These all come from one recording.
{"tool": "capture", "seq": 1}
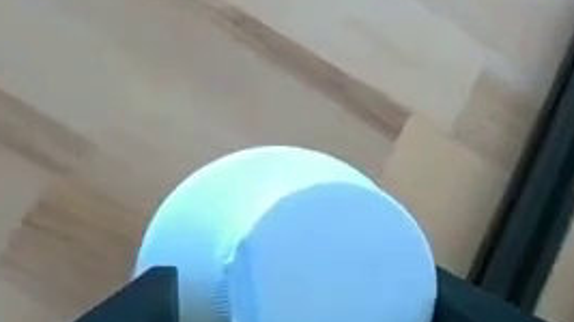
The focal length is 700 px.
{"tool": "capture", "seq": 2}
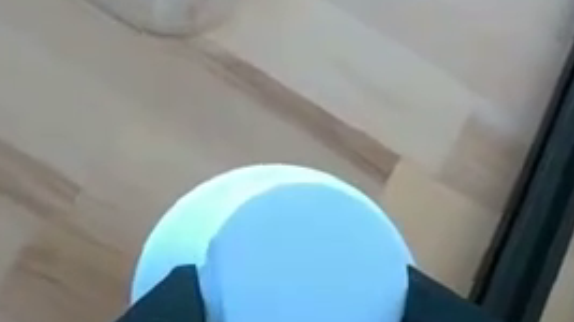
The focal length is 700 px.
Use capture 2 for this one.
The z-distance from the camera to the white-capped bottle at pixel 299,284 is 0.09 m.
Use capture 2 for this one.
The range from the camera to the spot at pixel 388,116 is 0.28 m.
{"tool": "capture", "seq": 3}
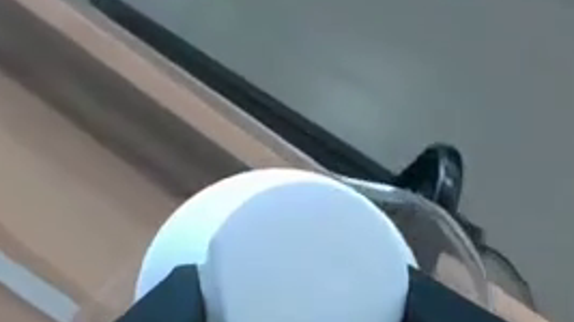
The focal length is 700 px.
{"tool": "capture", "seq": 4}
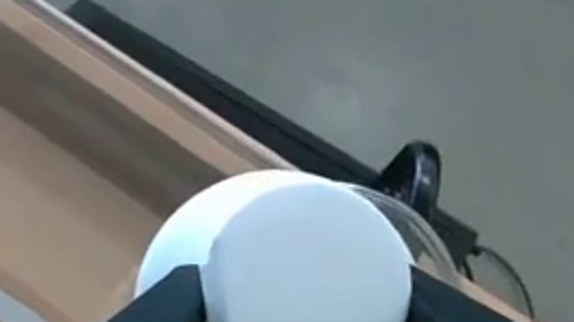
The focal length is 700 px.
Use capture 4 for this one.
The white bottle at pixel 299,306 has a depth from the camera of 0.09 m.
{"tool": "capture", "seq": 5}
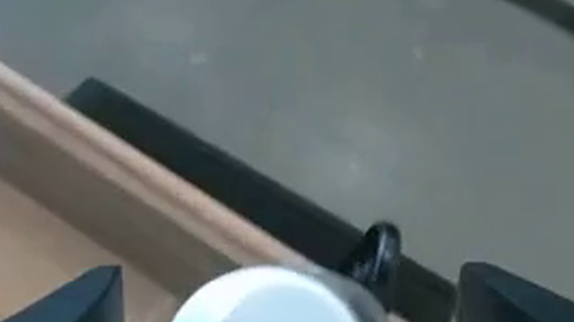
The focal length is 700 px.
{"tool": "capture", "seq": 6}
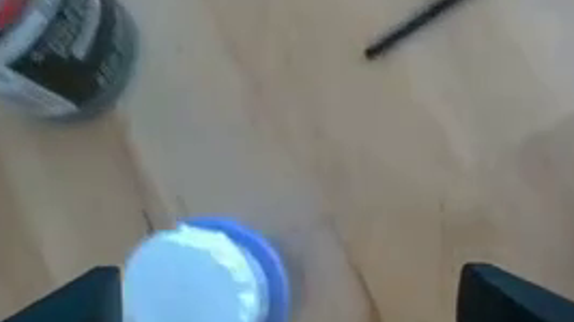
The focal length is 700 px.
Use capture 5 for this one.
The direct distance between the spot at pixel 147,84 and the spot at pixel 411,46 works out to 0.54 m.
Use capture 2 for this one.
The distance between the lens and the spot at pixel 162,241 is 0.12 m.
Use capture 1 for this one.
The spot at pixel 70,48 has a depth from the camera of 0.25 m.
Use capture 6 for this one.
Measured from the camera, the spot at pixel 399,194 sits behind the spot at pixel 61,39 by 0.04 m.
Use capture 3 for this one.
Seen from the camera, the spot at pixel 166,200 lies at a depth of 0.27 m.
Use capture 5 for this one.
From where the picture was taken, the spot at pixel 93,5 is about 1.40 m away.
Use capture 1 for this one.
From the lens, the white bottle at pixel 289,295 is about 0.09 m away.
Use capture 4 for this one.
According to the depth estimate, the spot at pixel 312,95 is 1.26 m from the camera.
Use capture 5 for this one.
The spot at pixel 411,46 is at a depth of 1.46 m.
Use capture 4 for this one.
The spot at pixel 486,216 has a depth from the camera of 1.22 m.
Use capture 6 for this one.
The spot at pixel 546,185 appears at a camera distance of 0.22 m.
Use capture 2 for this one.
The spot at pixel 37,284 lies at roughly 0.23 m from the camera.
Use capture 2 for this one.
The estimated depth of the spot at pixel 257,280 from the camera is 0.09 m.
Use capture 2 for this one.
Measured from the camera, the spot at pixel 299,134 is 0.27 m away.
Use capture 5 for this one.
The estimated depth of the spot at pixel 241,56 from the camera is 1.39 m.
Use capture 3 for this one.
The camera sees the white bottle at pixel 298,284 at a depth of 0.10 m.
